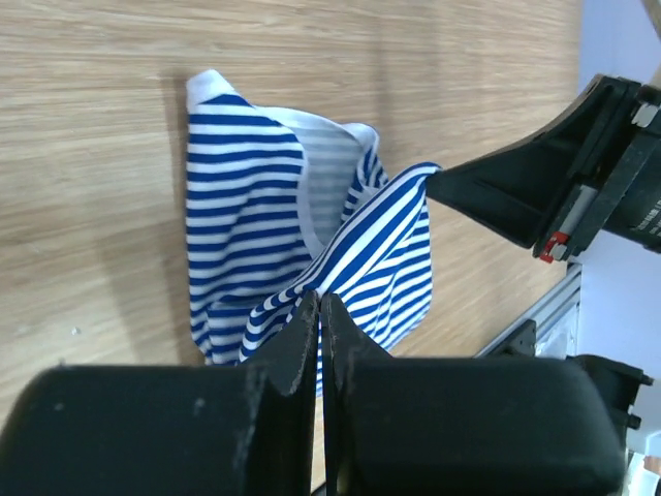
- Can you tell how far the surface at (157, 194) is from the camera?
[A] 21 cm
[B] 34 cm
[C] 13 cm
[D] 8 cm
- A
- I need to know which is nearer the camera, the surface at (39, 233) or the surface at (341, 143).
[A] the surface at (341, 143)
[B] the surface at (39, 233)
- B
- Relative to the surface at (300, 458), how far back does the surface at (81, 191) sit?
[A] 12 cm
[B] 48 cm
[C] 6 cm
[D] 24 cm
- A
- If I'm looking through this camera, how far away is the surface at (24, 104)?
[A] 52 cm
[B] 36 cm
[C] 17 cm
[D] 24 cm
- C
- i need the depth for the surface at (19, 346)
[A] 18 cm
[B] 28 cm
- A
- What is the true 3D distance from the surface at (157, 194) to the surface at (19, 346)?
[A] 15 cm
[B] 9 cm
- B
